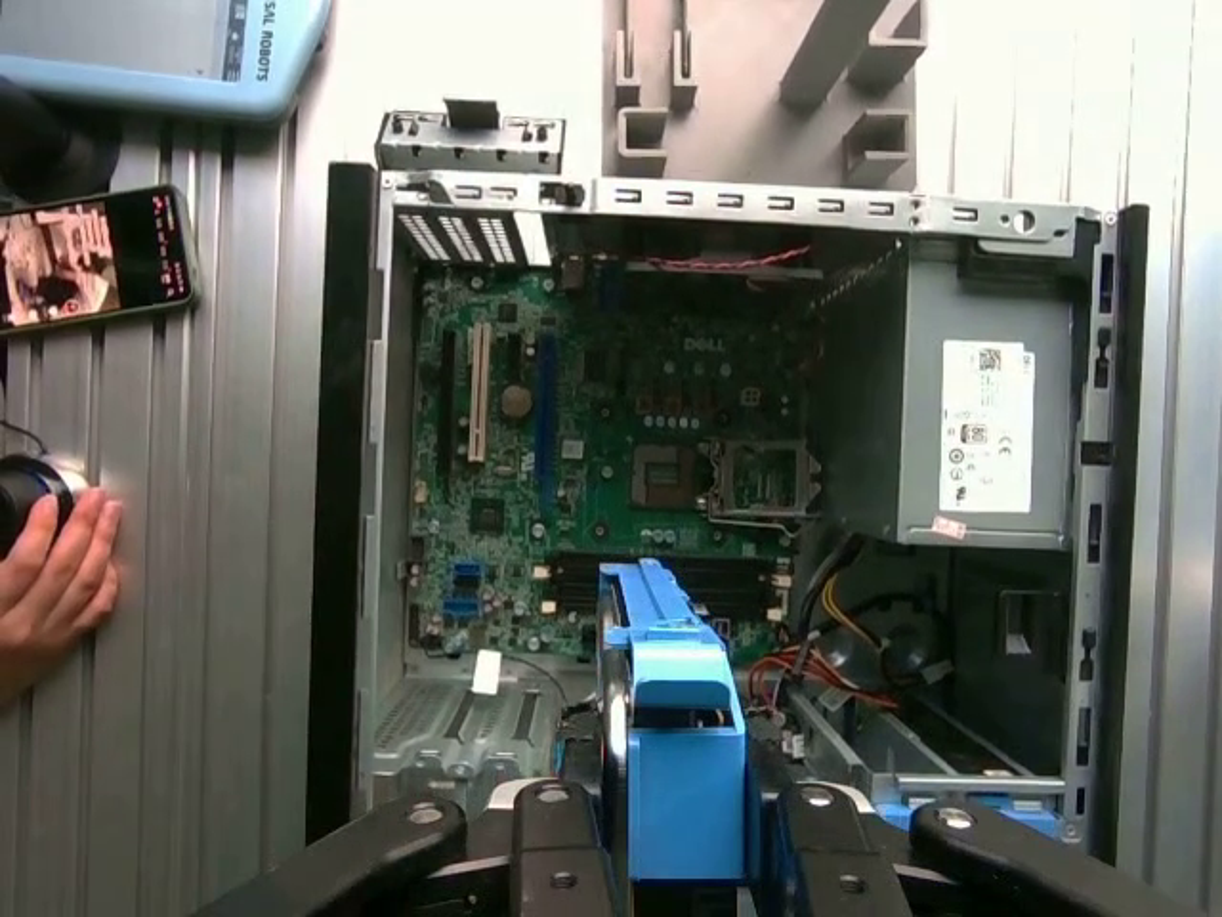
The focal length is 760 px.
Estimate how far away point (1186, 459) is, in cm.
50.7
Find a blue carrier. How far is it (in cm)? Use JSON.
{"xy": [678, 747], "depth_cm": 13.4}
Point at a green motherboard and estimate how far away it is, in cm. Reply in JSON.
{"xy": [594, 440], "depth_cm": 47.9}
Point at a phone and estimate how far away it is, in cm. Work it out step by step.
Location: (96, 255)
Endpoints: (83, 197), (101, 314)
Size in the image = √((101 − 83)² + (314 − 197)²) = 118 px
Physical size ≈ 7.6 cm
Distance = focal length × physical size / size in the image = 760 × 7.6 / 118 = 48.9 cm
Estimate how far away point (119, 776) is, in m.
0.490
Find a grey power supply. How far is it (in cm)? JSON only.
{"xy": [974, 423], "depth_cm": 34.3}
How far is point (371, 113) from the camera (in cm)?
49.2
